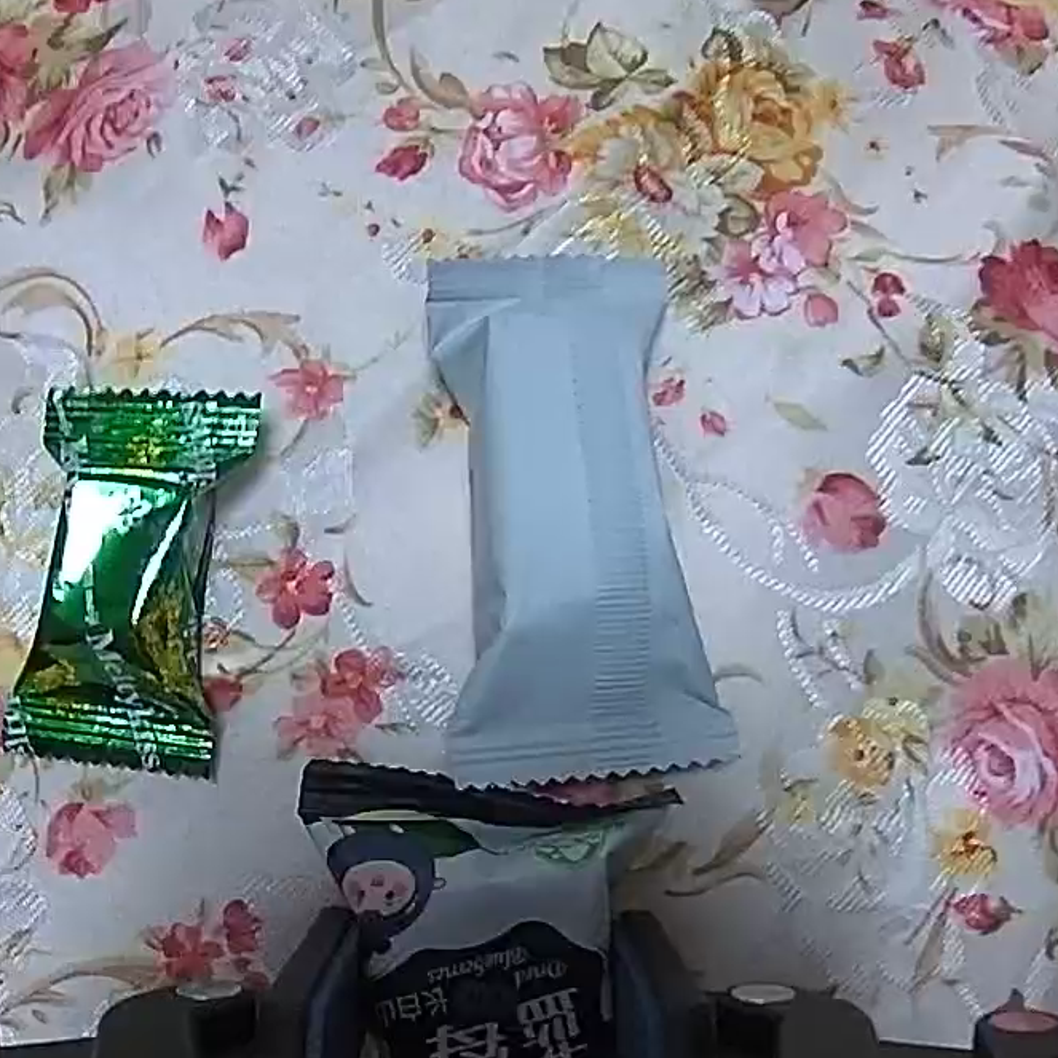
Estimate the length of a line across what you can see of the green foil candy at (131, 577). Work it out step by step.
Real size ≈ 5.8 cm
Endpoints: (107, 766), (157, 389)
Size in the image = sqrt((157 - 107)^2 + (766 - 389)^2) = 380 px
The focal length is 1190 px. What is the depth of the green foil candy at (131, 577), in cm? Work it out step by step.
Distance from the camera = focal length * real size / size in the image = 1190 * 5.8 / 380 = 18.2 cm
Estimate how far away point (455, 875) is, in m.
0.143
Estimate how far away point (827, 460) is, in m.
0.184
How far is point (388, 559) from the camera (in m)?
0.184
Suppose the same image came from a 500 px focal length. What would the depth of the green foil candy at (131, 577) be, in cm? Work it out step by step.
Distance from the camera = focal length * real size / size in the image = 500 * 5.8 / 380 = 7.6 cm
